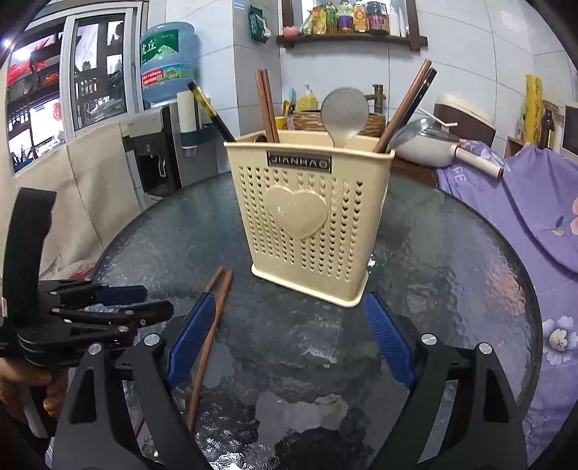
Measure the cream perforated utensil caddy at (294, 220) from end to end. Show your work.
Physical size: about 16.8 cm
Opposite edges: (282, 285), (312, 132)
Apparent size = sqrt((312 - 282)^2 + (285 - 132)^2) = 156 px
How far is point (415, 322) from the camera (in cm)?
19.0
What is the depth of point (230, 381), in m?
0.153
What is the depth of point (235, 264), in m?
0.283
